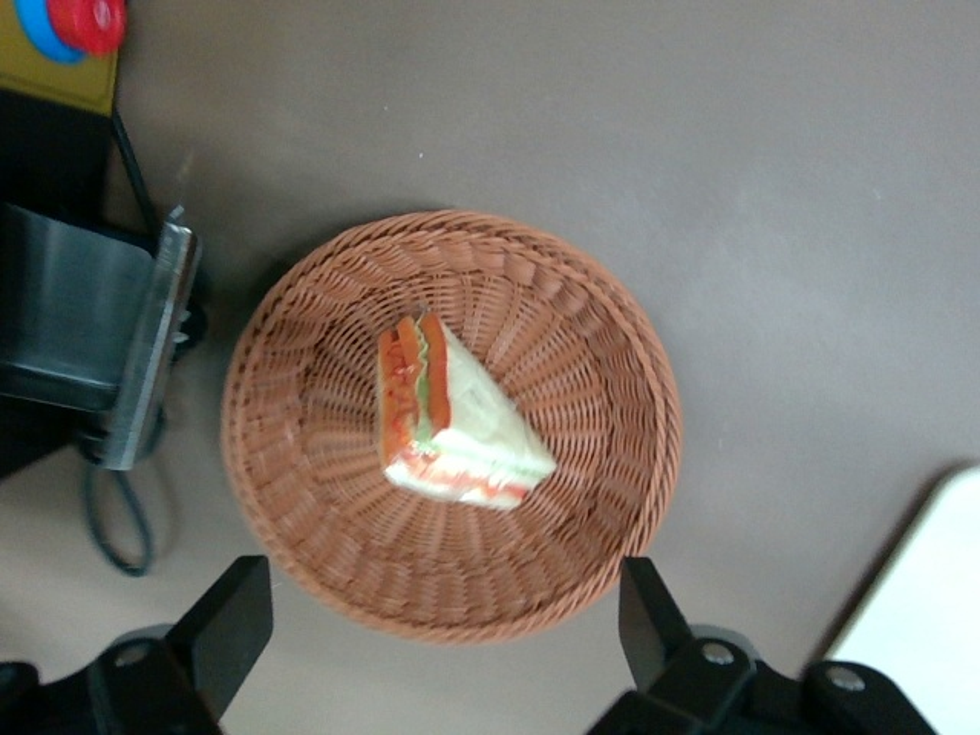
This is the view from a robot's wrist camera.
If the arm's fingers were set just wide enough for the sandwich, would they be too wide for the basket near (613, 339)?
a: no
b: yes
a
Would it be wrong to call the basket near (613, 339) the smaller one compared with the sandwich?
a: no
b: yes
b
